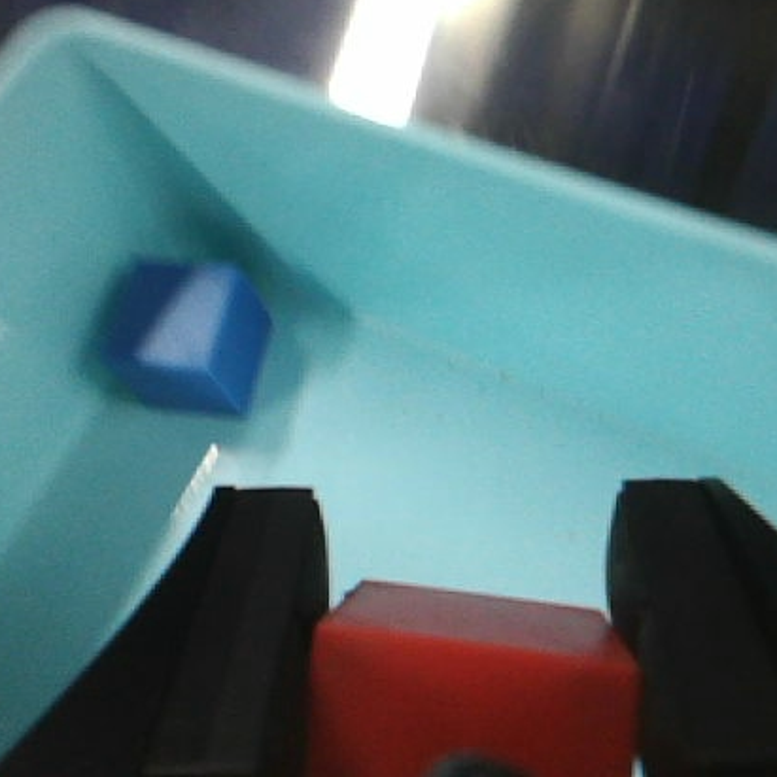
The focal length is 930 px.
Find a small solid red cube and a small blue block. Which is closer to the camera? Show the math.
Small solid red cube: pixel (428, 673), depth ≈ 9.3 cm
Small blue block: pixel (188, 333), depth ≈ 28.3 cm
Compare the depths: 9.3 < 28.3
Closer: small solid red cube
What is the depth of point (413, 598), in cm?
10.8
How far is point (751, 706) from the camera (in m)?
0.078
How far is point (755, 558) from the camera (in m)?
0.093
